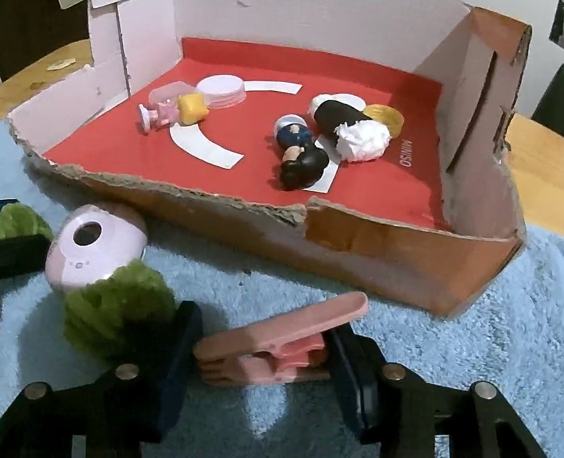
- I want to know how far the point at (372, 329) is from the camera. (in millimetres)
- 124 millimetres
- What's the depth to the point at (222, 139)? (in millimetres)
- 200 millimetres
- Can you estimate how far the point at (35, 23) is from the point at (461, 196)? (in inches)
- 52.0 inches
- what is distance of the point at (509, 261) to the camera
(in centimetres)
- 9.1 centimetres
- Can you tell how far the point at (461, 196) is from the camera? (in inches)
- 6.4 inches
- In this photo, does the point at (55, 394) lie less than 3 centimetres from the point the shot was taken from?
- No
